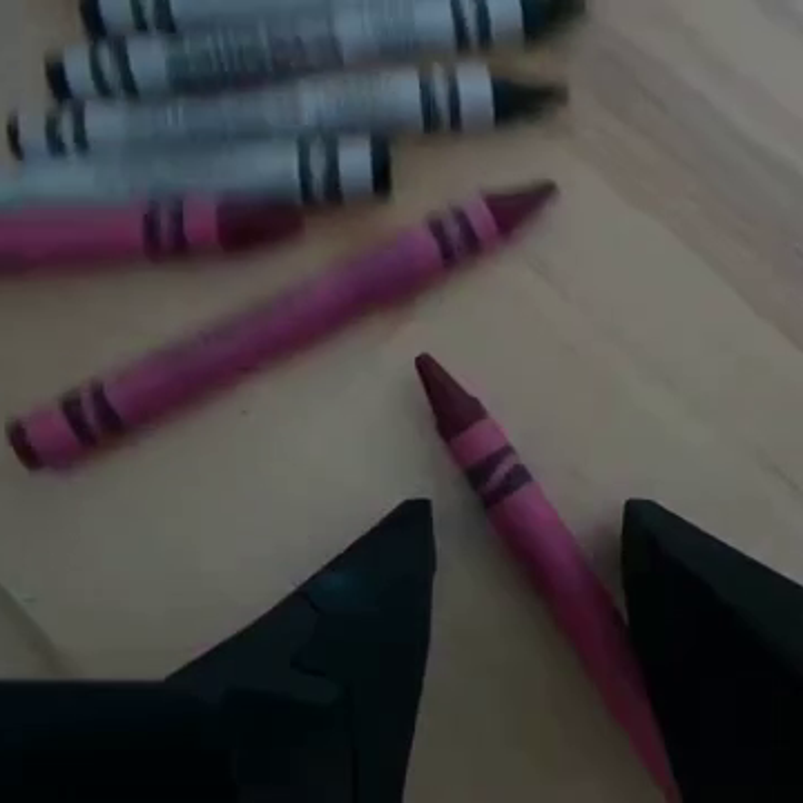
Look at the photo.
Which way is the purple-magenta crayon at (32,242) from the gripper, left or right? left
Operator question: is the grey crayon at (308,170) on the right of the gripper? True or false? false
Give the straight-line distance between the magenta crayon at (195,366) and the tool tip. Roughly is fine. 53 millimetres
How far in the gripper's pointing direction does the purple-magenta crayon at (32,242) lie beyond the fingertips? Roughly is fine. 9 millimetres
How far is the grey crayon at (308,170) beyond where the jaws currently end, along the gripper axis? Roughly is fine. 15 millimetres
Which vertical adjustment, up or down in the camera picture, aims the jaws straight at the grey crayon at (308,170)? up
